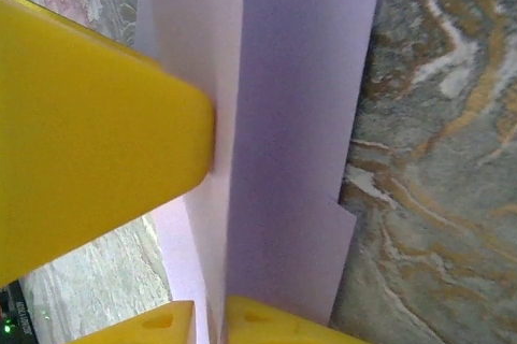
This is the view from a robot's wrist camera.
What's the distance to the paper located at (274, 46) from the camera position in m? 0.079 metres
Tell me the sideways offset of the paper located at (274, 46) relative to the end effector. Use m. 0.012 metres right
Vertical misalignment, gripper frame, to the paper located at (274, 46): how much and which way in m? 0.057 metres up
